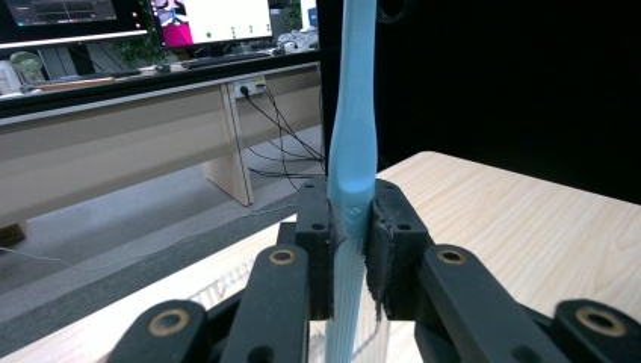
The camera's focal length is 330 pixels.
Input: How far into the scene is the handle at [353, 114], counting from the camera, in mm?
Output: I'd say 81 mm.
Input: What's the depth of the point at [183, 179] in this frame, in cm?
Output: 243.6 cm, roughly.
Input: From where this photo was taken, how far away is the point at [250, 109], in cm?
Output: Close to 168.9 cm.
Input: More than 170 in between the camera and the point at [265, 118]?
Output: no
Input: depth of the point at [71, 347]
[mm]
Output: 330 mm.
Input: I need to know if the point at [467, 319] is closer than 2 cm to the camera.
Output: no
